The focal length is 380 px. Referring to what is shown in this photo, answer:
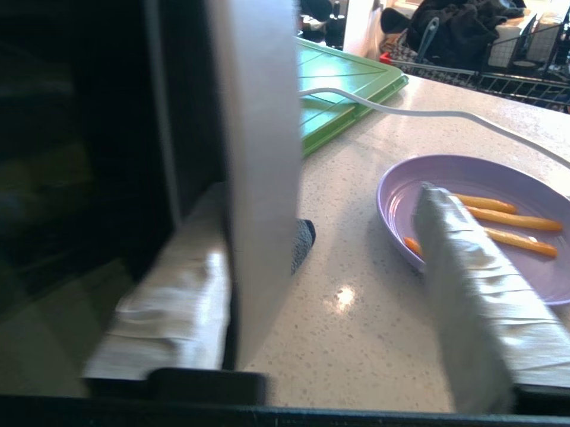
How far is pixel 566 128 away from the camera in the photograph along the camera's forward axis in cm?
55.5

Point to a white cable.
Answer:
(445, 114)

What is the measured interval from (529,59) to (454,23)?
21.6 centimetres

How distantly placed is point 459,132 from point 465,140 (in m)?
0.019

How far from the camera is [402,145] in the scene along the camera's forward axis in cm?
48.0

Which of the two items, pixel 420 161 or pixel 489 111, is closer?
pixel 420 161

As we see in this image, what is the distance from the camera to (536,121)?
0.564m

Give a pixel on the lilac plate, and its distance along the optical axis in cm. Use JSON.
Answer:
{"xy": [563, 272], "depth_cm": 32.2}

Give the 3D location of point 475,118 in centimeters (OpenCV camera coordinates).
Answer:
(25.0, -12.5, 49.4)

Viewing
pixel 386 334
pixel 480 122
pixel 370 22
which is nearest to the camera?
pixel 386 334

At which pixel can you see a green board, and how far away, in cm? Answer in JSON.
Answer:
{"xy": [361, 77], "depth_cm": 57.6}

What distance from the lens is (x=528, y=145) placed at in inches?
18.53

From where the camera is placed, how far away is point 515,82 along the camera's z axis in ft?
3.189

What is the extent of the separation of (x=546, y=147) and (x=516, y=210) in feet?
0.451

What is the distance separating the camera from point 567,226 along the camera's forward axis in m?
0.354

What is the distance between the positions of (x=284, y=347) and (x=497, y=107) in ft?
1.752

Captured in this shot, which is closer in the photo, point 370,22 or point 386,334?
point 386,334

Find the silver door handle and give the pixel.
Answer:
[260,147]

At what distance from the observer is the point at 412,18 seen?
1.094 metres

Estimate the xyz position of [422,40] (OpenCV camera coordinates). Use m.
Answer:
(0.384, -0.486, 1.058)

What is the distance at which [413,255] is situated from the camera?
297mm
